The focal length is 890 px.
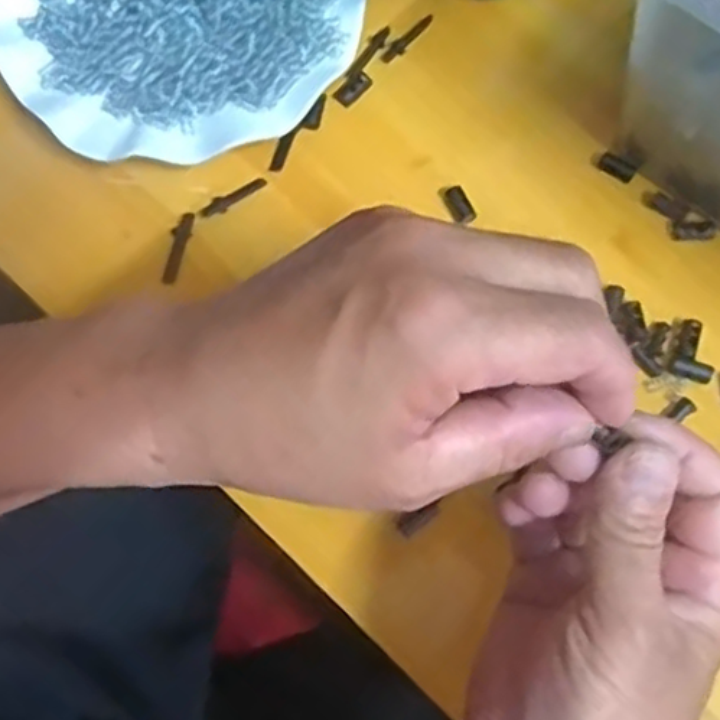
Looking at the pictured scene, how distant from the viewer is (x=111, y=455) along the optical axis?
0.249m

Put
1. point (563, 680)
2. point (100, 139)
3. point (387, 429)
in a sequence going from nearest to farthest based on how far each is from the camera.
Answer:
point (387, 429) → point (563, 680) → point (100, 139)

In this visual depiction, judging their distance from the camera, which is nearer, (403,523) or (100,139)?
(403,523)

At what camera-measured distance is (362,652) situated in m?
0.470

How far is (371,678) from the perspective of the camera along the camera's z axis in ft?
1.518

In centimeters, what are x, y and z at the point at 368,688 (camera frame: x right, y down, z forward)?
(0.5, 16.8, 46.1)

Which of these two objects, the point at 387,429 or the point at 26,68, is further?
the point at 26,68

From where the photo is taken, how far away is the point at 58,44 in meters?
0.444

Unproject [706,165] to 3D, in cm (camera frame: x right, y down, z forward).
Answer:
(16.6, -9.4, 42.2)

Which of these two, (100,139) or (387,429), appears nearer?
(387,429)

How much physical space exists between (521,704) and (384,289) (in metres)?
0.139

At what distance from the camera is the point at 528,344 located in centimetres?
22.0

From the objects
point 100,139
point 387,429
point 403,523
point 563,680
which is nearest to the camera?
point 387,429

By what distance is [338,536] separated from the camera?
1.262ft

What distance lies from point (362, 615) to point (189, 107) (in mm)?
253

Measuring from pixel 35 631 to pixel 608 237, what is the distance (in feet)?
1.118

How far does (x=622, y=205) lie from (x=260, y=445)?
27.1cm

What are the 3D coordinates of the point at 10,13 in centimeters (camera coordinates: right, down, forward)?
(-17.7, -17.6, 44.8)

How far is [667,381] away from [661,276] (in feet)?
0.176

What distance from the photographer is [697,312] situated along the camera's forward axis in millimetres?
414

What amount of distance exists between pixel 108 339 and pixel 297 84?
224 millimetres

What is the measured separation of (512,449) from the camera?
251mm

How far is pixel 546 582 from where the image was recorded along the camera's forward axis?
0.318 meters
